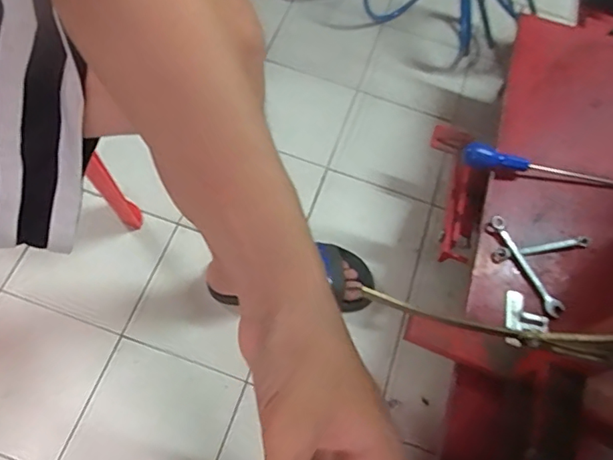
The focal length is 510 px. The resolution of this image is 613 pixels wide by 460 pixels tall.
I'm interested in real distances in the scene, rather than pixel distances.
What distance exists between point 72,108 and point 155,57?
9.6 centimetres

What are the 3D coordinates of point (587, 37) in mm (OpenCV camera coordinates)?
(467, -321, 859)

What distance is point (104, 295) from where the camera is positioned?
79.2 centimetres

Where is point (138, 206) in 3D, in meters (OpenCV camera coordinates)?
(-0.277, -0.038, 0.842)

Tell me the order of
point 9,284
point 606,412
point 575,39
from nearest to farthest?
point 606,412 < point 9,284 < point 575,39

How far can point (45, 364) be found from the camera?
739 millimetres

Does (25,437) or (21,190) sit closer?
(21,190)

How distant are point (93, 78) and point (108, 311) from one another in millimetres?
515

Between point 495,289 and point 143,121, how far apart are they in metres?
0.521

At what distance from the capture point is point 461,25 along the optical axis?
41.77 inches

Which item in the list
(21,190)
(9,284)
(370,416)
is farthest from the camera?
(9,284)

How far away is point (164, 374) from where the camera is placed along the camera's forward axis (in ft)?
2.448

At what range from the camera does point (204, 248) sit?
0.821 m

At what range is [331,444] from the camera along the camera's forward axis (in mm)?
226

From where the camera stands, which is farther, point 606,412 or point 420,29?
point 420,29

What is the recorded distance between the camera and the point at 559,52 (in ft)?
2.812

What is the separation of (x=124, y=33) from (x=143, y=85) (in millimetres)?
28

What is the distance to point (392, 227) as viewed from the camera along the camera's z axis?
0.895 meters

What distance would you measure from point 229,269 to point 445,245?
1.624 ft

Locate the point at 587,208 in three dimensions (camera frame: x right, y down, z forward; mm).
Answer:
(391, -29, 717)

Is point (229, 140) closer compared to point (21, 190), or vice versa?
point (229, 140)

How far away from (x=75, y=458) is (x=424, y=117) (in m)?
0.807

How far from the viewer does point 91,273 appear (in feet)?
2.635
